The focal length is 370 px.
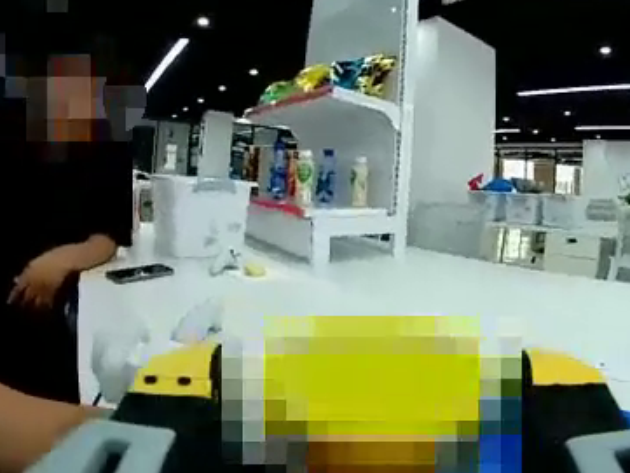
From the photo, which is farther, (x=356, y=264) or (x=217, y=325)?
(x=356, y=264)

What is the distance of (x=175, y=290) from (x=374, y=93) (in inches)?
35.50

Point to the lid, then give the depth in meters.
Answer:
(376, 383), 0.081 meters

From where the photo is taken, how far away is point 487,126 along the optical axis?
2971mm

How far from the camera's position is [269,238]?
1294 millimetres

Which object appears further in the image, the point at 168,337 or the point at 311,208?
the point at 311,208

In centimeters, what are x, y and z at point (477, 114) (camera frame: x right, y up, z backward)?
(142.1, 105.9, -288.8)

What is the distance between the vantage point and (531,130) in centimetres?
444.0

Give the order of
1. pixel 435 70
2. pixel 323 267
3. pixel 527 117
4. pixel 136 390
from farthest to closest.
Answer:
pixel 527 117 → pixel 435 70 → pixel 323 267 → pixel 136 390

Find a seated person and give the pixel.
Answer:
[27,260]

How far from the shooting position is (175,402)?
0.252 feet

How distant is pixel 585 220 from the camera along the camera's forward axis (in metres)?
2.002

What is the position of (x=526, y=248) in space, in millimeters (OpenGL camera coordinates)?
(1496, -133, -2339)

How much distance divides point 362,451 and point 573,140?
6051mm

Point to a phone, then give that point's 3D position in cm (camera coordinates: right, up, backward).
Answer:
[140, 273], at (-42.4, -10.2, -82.3)

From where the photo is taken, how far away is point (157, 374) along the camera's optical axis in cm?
8.7

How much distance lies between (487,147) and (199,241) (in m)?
2.815

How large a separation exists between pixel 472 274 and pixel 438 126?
1.979 metres

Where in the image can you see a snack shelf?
(323, 112)

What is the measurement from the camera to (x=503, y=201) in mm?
2410

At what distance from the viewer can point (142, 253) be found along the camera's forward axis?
3.390 ft
